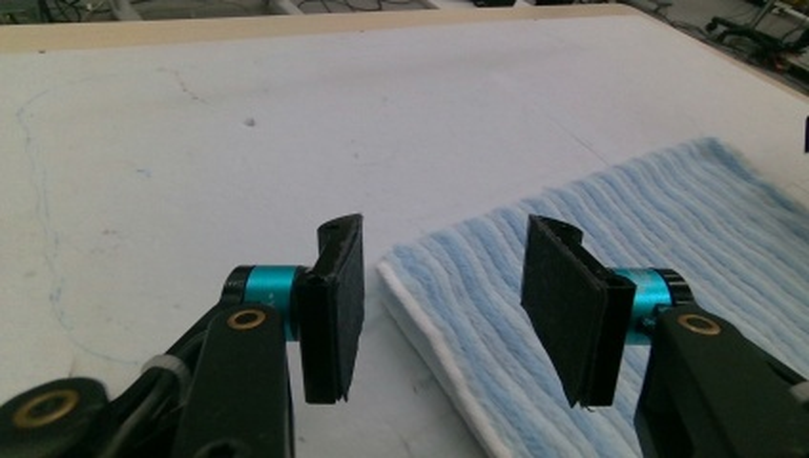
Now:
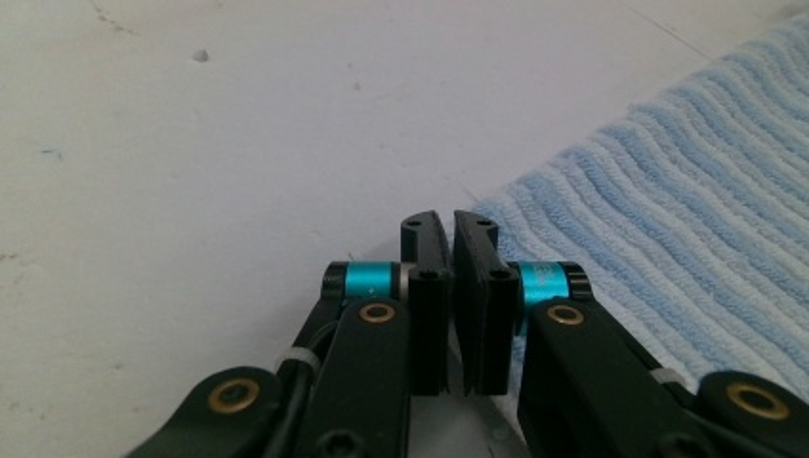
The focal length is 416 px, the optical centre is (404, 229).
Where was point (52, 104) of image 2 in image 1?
[146, 141]
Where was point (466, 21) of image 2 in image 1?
[439, 121]
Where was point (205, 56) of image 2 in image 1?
[252, 122]
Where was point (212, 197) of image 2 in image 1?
[248, 212]
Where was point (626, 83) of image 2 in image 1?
[547, 174]
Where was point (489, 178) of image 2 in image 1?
[439, 224]
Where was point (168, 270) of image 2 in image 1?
[215, 253]
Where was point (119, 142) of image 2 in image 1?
[188, 170]
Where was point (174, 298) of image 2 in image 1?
[217, 270]
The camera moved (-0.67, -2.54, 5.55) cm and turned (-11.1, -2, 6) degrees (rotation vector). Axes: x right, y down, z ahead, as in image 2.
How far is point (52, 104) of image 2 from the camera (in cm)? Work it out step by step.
In image 1: (146, 141)
Lens distortion: small
Without the rotation = (146, 141) rotated by (11.1, 2, -6) degrees = (140, 84)
Parallax in x = 140 - 52 = 88 px
Pixels from centre = 140 - 404 = -264 px
Depth = (focal length · move right - pixels from centre · move ahead) / parallax = (416 · (-0.67) - (-264) · 5.55) / 88 = (-278.72 - (-1465.2)) / 88 = 1186.48 / 88 = 13.5 cm
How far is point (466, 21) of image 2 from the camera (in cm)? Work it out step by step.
In image 1: (439, 121)
Lens distortion: small
Without the rotation = (439, 121) rotated by (11.1, 2, -6) degrees = (440, 25)
Parallax in x = 440 - 466 = -26 px
Pixels from centre = 440 - 404 = 36 px
Depth = (focal length · move right - pixels from centre · move ahead) / parallax = (416 · (-0.67) - 36 · 5.55) / (-26) = (-278.72 - 199.8) / (-26) = -478.52 / (-26) = 18.4 cm
